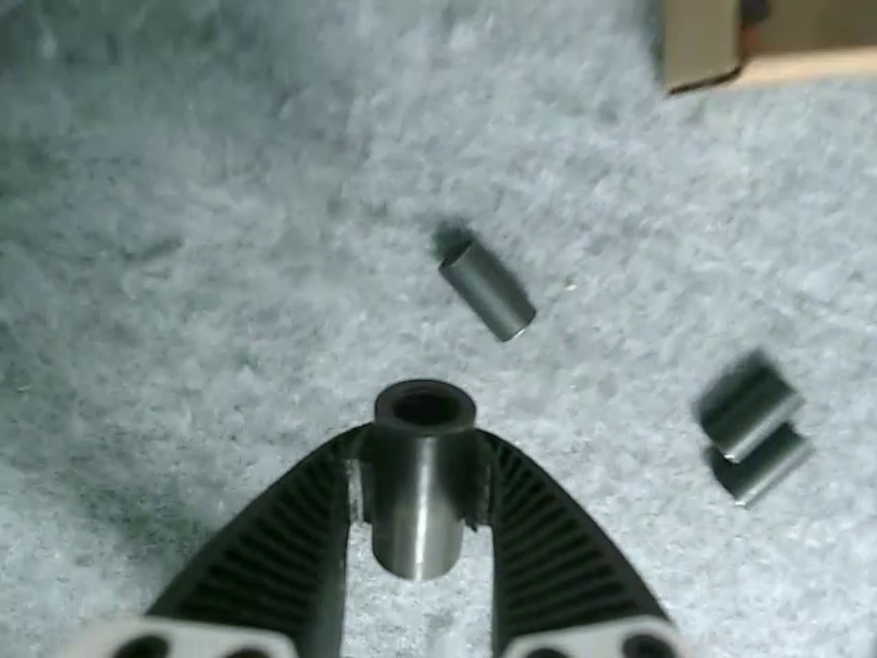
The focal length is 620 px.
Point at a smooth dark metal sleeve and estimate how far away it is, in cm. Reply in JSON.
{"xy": [418, 495], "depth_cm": 11.1}
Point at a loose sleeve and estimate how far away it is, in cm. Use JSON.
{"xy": [487, 291], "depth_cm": 20.6}
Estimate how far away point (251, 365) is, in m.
0.224
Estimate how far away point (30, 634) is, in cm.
25.4
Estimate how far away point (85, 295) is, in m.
0.215
